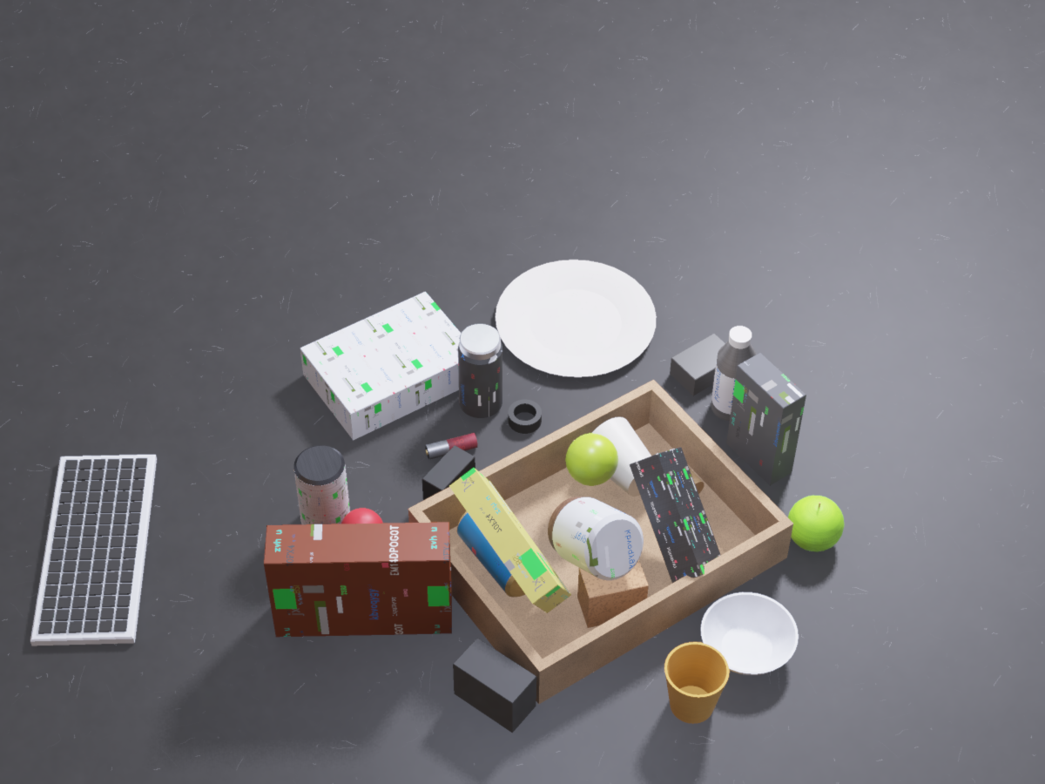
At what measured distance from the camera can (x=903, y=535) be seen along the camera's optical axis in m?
2.484

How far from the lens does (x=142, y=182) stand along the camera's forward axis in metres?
2.929

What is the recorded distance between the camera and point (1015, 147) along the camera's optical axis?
2998 millimetres

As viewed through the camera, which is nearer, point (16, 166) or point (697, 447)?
point (697, 447)

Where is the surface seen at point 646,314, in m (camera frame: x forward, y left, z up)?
(2.730, -0.182, 0.115)

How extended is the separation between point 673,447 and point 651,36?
3.005ft

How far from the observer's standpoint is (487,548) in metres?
2.394

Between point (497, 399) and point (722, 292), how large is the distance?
0.414 metres

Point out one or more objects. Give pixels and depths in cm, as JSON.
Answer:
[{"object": "cup", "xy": [695, 680], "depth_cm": 231.6}]

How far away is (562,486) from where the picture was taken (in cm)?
253.1

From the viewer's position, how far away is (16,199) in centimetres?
290.2

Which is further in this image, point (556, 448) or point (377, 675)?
point (556, 448)

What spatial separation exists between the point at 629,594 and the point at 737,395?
1.093ft

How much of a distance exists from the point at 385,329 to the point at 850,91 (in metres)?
0.954

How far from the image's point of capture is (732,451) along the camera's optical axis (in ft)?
8.455

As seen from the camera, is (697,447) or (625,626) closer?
(625,626)

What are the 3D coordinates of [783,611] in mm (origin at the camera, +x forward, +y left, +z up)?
(2360, -332, -278)

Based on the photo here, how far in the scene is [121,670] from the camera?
2.337 meters
